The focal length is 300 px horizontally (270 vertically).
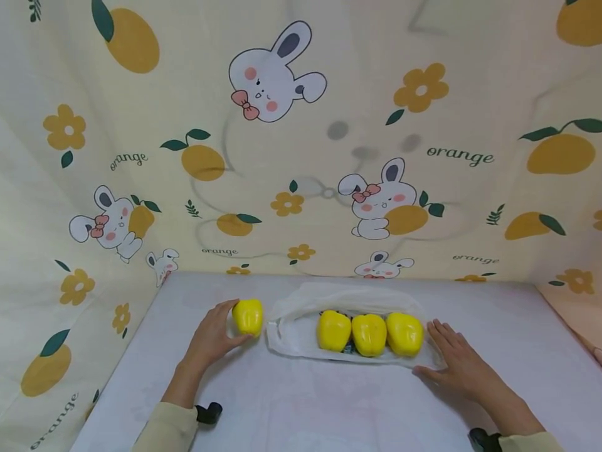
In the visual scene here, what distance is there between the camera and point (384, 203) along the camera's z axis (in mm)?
636

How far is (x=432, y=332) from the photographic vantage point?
2.218ft

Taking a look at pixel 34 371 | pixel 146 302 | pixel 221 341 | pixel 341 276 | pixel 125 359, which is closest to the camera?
pixel 34 371

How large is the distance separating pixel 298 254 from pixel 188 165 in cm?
37.2

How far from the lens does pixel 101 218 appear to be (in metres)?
0.555

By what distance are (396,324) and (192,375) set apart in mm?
426

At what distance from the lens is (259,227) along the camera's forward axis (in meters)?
0.699

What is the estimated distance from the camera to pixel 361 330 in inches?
25.74

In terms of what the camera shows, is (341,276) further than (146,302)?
Yes

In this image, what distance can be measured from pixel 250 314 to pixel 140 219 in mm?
355

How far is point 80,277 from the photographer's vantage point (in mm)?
475

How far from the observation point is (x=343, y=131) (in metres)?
0.523

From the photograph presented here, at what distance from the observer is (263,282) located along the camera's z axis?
2.831ft

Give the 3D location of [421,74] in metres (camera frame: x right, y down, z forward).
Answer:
(0.170, -0.241, 0.455)

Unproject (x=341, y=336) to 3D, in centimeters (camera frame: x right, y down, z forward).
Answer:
(8.6, 26.3, 65.8)

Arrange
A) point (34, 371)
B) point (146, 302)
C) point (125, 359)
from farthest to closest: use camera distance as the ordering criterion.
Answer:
point (146, 302) → point (125, 359) → point (34, 371)

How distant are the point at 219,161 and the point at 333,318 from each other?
438mm

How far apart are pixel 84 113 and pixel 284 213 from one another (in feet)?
1.356

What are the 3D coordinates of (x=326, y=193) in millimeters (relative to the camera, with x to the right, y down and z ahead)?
(50, -73, 618)

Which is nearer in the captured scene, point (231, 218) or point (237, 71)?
point (237, 71)

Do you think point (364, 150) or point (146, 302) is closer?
point (364, 150)

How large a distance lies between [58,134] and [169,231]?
1.249ft

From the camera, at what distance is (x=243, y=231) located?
2.338 feet
